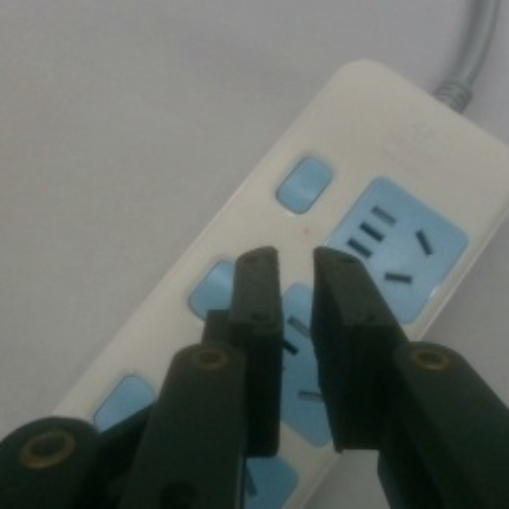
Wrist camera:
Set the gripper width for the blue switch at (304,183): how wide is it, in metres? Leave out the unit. 0.012
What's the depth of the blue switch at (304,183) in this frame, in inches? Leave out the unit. 5.6
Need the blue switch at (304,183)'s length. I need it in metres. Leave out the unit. 0.019
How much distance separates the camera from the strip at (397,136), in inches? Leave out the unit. 5.7
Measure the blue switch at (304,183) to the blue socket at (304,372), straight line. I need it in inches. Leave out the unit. 2.2
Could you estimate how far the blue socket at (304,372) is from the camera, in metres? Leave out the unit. 0.129
